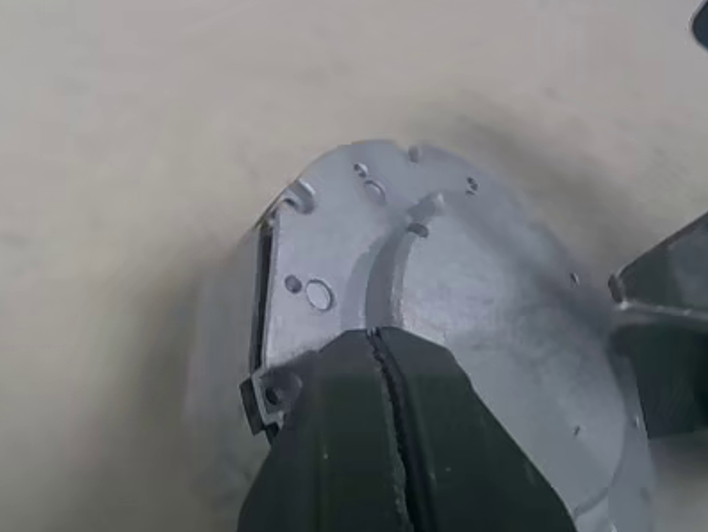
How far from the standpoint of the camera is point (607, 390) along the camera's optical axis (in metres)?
0.135

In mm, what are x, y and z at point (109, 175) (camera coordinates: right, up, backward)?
(-60, 22, -169)

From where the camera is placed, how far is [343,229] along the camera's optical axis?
0.388 ft

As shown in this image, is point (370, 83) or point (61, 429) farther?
point (370, 83)

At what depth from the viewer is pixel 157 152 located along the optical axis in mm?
181

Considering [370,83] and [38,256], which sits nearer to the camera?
[38,256]

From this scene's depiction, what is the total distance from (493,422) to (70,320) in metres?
0.097

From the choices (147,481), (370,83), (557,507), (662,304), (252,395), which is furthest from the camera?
(370,83)

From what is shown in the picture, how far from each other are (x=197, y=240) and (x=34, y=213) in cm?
3.7

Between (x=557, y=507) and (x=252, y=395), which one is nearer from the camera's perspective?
(x=557, y=507)

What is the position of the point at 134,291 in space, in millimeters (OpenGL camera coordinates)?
(-47, -6, -148)

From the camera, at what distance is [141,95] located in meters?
0.194

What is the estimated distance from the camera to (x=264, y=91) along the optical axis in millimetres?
216

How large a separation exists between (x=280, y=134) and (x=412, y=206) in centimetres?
8.2

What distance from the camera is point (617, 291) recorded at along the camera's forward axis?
0.153 meters

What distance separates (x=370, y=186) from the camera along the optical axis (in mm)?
129

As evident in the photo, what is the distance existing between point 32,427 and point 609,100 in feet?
0.838

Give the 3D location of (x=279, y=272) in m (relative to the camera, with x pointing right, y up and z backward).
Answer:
(-0.011, -0.001, -0.105)

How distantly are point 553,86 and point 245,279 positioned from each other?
8.50 inches

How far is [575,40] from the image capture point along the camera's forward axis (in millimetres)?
326

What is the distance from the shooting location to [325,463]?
0.211 ft

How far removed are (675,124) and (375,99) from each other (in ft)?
0.455

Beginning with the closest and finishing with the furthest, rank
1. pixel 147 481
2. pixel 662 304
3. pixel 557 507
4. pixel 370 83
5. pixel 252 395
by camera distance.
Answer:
pixel 557 507 → pixel 252 395 → pixel 147 481 → pixel 662 304 → pixel 370 83
